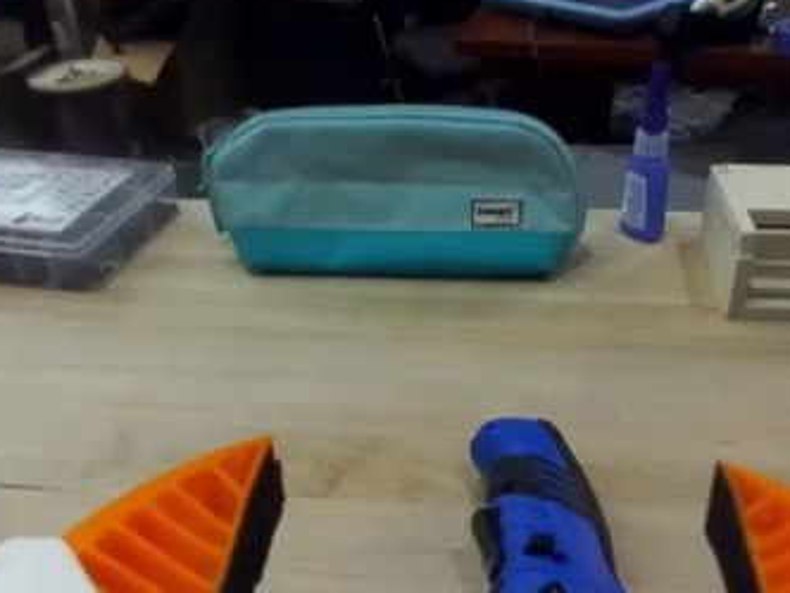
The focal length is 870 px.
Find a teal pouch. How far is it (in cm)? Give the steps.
Pixel: (358, 189)
Edges: (205, 190), (577, 190)
Apparent size = 577 - 205 = 372 px
Real size: about 24.0 cm
Distance from the camera = focal length * real size / apparent size = 870 * 24.0 / 372 = 56.1 cm
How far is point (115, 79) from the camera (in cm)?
292.0
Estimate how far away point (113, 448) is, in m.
0.437
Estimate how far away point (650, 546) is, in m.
0.384
